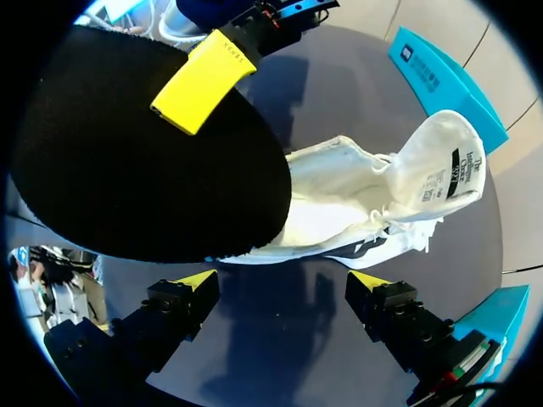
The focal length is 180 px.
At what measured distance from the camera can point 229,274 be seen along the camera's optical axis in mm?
189

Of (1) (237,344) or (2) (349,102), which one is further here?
(2) (349,102)

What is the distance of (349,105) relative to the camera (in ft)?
0.855

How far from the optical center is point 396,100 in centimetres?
27.7

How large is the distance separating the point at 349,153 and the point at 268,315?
0.601ft

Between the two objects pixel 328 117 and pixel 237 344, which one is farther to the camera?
pixel 328 117

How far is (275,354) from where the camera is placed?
0.533ft

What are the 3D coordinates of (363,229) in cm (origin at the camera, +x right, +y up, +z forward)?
(4.6, -1.2, 9.4)

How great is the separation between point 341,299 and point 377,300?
0.131 meters

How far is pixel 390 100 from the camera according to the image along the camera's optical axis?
0.275 meters

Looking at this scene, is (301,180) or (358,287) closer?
(358,287)

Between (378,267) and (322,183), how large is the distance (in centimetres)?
13.1

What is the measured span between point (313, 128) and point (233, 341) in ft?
1.008

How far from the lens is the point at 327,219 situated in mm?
192

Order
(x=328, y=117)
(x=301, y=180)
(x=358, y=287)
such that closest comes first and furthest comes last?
1. (x=358, y=287)
2. (x=301, y=180)
3. (x=328, y=117)

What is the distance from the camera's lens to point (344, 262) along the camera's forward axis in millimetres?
183

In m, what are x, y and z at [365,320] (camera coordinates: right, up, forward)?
(0.045, -0.062, 0.076)

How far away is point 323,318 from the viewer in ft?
0.580

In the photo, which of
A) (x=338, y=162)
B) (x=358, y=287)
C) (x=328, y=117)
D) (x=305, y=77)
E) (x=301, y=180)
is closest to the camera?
(x=358, y=287)

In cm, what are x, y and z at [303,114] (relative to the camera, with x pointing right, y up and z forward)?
(3.1, 14.8, 25.0)

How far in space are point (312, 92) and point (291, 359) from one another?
1.335 ft

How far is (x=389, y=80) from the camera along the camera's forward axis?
298mm

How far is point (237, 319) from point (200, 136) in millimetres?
195
